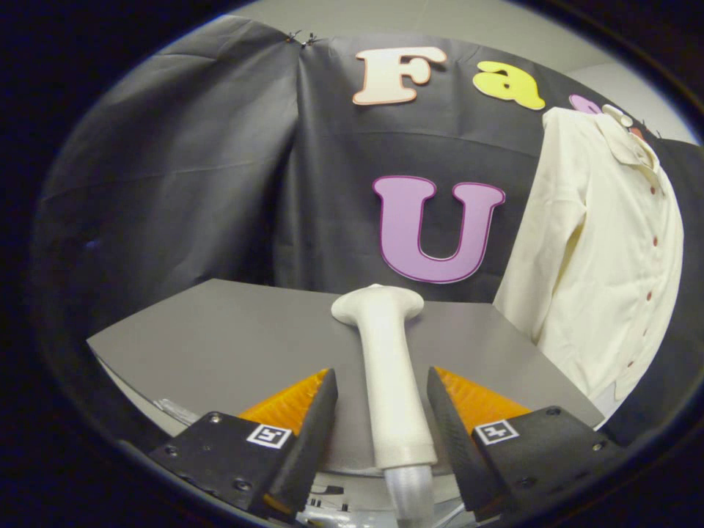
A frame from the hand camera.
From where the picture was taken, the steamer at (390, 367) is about 15 centimetres away.
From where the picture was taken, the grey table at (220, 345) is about 21 centimetres away.
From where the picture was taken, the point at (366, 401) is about 15 centimetres away.
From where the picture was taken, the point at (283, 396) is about 10 centimetres away.
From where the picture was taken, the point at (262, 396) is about 14 centimetres away.
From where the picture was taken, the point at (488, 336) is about 23 centimetres away.
